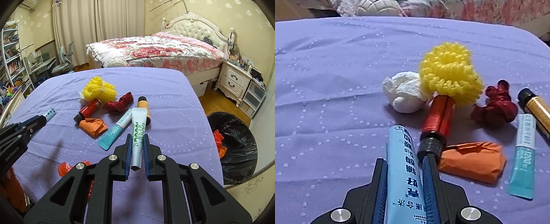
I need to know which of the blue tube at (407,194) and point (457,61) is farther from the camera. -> point (457,61)
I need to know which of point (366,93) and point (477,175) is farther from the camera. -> point (366,93)
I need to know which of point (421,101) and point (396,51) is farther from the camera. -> point (396,51)
